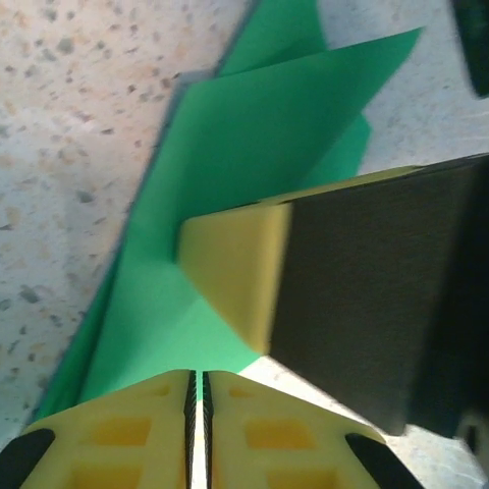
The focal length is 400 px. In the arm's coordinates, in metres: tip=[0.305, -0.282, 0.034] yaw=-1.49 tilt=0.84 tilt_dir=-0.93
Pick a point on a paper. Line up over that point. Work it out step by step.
Paper: at (256, 143)
Going straight down, the gripper lands at: (139, 361)
Error right in the picture ≈ 0.043 m
Error up in the picture ≈ 0.065 m
Picture right, in the arm's axes = (cos(yaw), sin(yaw)) = (cos(-1.49), sin(-1.49)) = (0.081, -0.997)
Picture up, in the arm's axes = (-sin(yaw), cos(yaw)) = (0.997, 0.081)
Move = error right × picture right + error up × picture up = 0.043 × (0.081, -0.997) + 0.065 × (0.997, 0.081) = (0.068, -0.038) m
Goal = tip + move = (0.305, -0.282) + (0.068, -0.038) = (0.373, -0.320) m
Length of the move = √(0.068² + (-0.038)²) = 0.078 m
Lined up to begin with (within 0.02 m)? 0.078 ≥ 0.02, so no
